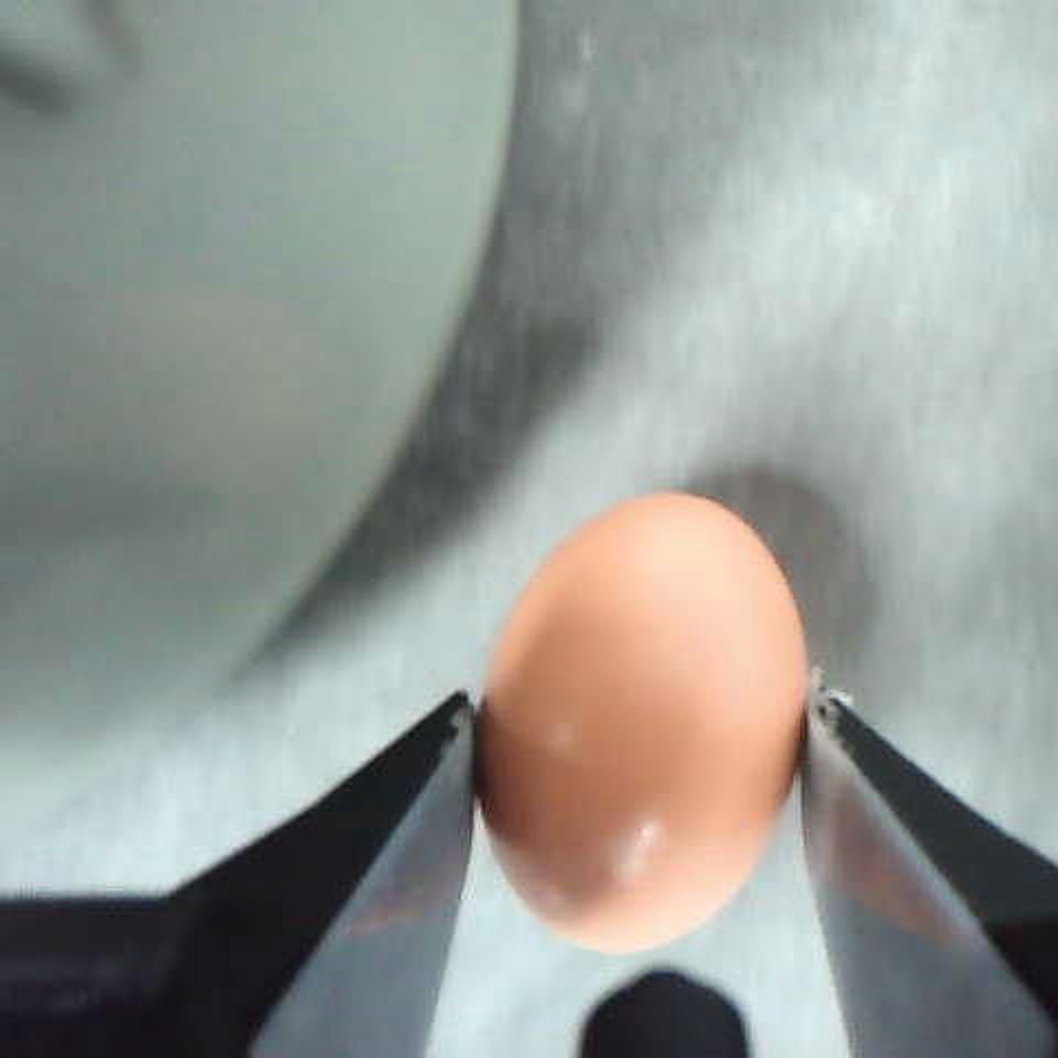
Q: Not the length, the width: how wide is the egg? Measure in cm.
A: My estimate is 4 centimetres.
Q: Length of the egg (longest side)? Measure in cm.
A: around 6 centimetres
